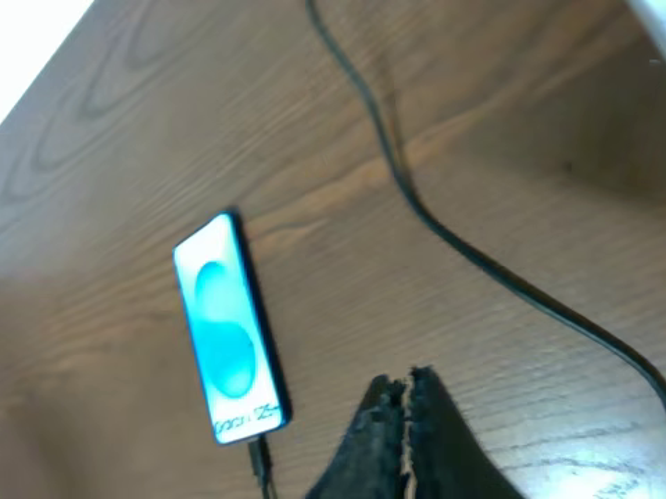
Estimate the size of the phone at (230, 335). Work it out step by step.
Physical span ≈ 15.5 cm
Edges: (203, 226), (255, 433)
Span in pixels = √((255 − 203)² + (433 − 226)²) = 213 px
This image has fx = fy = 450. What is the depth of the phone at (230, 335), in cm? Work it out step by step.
Depth = focal length × physical span / span in pixels = 450 × 15.5 / 213 = 32.7 cm
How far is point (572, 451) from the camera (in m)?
0.208
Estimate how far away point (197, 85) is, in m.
0.365
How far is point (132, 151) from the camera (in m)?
0.408
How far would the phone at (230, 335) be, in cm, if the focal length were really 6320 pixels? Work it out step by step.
Depth = focal length × physical span / span in pixels = 6320 × 15.5 / 213 = 459.9 cm
